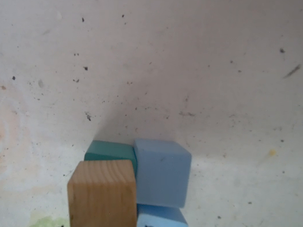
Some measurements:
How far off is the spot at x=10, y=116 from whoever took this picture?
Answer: ~12.0 cm
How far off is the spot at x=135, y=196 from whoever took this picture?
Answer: ~7.9 cm
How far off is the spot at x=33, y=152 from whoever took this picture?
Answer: ~12.5 cm
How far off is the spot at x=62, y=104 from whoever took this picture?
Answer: ~12.6 cm
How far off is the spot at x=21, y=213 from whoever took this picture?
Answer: ~12.7 cm
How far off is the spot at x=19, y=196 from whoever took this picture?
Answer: ~12.5 cm
